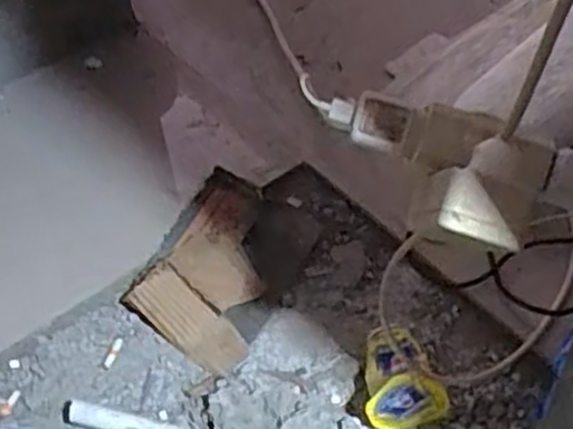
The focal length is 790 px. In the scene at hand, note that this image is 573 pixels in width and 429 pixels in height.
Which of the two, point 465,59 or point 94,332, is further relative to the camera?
point 465,59

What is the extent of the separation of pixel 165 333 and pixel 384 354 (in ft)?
0.762

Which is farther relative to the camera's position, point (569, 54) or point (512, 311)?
point (569, 54)

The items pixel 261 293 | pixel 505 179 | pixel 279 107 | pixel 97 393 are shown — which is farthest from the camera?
pixel 279 107

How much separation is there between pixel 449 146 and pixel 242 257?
356 mm

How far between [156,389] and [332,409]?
0.581 feet

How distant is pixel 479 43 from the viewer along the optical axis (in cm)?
103.4

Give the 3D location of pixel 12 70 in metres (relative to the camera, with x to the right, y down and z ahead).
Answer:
(-0.370, -0.194, 1.068)

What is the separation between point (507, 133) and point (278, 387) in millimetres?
378

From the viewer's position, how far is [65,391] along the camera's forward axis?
0.794 m

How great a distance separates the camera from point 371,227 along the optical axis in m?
0.883

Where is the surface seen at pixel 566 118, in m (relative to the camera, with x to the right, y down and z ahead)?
(0.300, -0.102, 0.859)

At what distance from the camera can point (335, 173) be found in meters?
0.914

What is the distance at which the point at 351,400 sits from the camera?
760 millimetres

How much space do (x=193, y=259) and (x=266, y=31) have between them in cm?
45.8

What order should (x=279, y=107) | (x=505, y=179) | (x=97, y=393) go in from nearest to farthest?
1. (x=505, y=179)
2. (x=97, y=393)
3. (x=279, y=107)

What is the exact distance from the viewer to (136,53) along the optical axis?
1.091 metres

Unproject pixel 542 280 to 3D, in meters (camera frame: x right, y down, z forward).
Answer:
(0.256, 0.067, 0.797)

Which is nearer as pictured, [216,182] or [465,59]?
[216,182]

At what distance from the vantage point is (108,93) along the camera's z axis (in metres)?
1.100

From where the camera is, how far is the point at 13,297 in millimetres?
852

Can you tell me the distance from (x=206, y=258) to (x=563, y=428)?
1.330 ft

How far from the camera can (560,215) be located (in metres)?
0.843
